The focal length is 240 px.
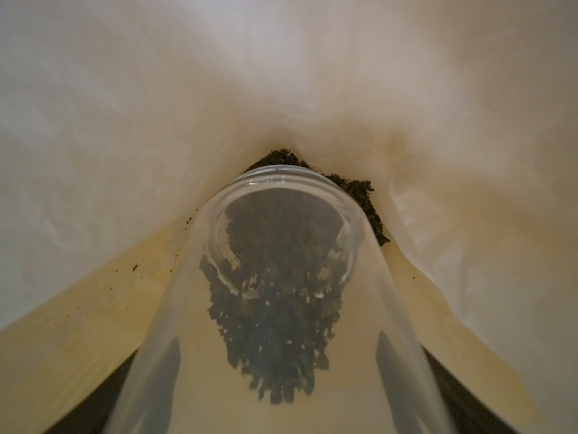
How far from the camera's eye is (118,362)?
0.14m

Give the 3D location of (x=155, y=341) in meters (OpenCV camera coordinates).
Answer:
(-0.046, 0.040, 0.082)

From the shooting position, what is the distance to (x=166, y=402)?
6.5cm

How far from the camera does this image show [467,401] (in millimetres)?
65

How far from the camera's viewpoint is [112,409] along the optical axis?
63mm

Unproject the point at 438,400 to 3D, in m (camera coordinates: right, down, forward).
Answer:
(0.041, 0.047, 0.071)

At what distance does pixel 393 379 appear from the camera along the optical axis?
9.1 cm

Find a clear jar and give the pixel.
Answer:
[180,308]

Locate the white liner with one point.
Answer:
(90, 113)

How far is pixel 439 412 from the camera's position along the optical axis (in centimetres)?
7.1

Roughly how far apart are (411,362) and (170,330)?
0.08 meters

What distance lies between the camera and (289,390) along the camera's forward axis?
8.7cm

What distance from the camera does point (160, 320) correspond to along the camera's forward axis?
3.37 inches
